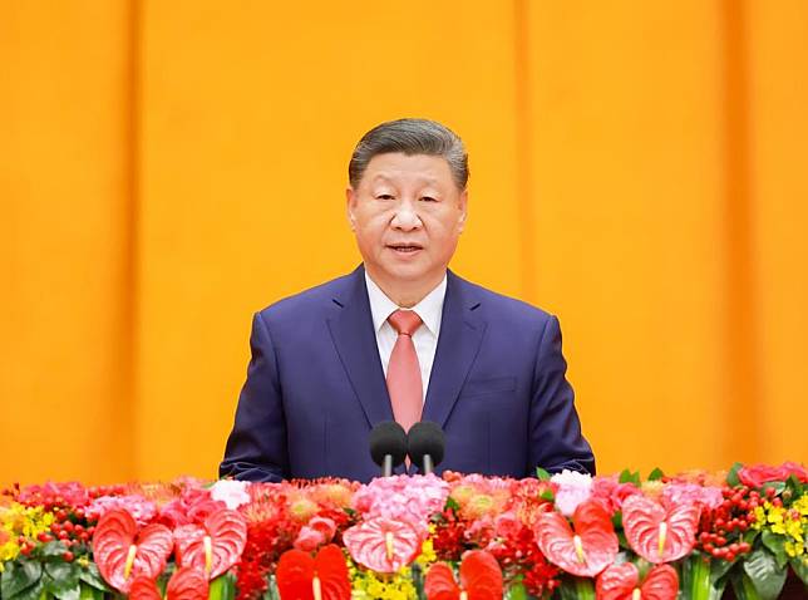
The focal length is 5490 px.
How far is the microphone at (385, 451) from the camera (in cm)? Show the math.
Opposite edges: (387, 421), (387, 475)
Actual span across the view ~ 6.0 cm
Span in pixels = 475 - 421 = 54 px
Distance from the camera = focal length * actual span / span in pixels = 5490 * 6.0 / 54 = 610.0 cm
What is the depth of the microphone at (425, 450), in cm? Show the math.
Opposite edges: (425, 421), (425, 473)
Actual span across the view ~ 5.7 cm
Span in pixels = 473 - 421 = 52 px
Distance from the camera = focal length * actual span / span in pixels = 5490 * 5.7 / 52 = 601.8 cm
